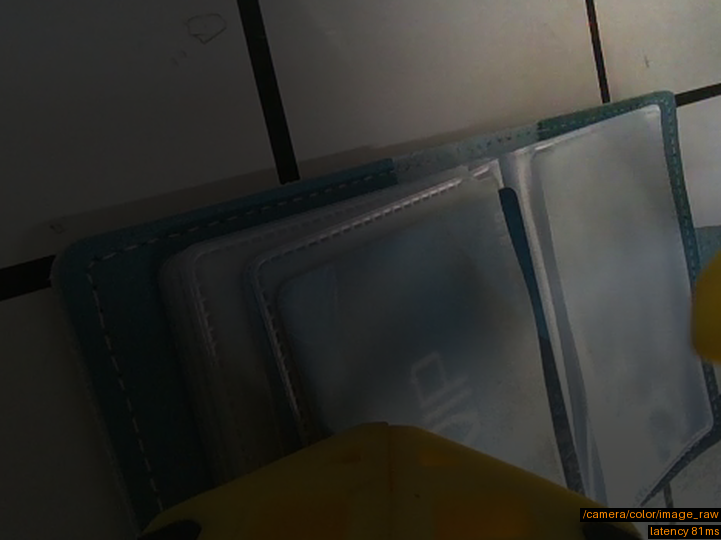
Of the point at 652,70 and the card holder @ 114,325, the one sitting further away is the point at 652,70.
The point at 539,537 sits 6.3 cm from the camera.
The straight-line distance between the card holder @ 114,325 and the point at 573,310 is 9.5 cm.
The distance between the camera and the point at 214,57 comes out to 9.3 cm.
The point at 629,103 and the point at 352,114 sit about 8.0 cm from each other.
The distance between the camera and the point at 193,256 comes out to 8.2 cm.
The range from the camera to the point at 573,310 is 13.4 cm.
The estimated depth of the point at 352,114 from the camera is 10.9 cm.
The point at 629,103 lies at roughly 14.8 cm from the camera.
